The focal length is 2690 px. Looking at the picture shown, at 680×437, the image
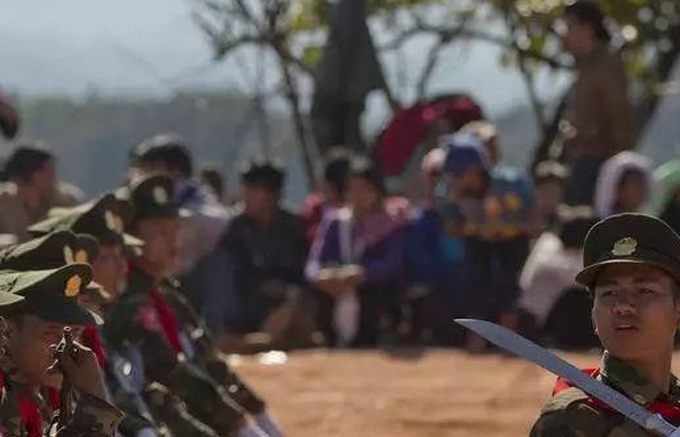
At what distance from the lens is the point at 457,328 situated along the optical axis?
18622 mm

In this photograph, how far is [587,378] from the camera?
23.0 feet

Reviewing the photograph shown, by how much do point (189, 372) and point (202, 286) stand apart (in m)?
7.09

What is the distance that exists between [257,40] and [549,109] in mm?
5856

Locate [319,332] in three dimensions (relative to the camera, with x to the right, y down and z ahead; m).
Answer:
(-0.15, 0.82, 19.23)

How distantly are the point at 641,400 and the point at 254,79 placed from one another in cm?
1912

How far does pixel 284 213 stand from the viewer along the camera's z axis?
63.5ft

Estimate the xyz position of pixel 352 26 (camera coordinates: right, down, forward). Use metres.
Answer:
(0.10, -1.61, 22.66)

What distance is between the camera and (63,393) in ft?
27.6

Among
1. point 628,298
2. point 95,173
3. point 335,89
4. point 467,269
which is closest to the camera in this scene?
point 628,298

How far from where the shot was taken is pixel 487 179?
18844 mm

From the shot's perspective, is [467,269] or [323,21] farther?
[323,21]

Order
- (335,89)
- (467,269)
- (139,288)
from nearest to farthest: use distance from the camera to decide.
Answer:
(139,288), (467,269), (335,89)

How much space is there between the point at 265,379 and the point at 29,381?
8847mm

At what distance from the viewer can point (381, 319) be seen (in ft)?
62.4

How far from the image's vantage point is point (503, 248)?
1878 cm

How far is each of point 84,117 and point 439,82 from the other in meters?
8.18

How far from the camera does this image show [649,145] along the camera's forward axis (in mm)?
51409

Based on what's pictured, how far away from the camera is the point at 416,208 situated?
1927 cm

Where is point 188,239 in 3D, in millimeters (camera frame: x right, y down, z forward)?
(-1029, 143, 18248)

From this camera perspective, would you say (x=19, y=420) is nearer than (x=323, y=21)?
Yes

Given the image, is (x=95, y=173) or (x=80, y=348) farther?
(x=95, y=173)

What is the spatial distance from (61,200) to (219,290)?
6.96 feet
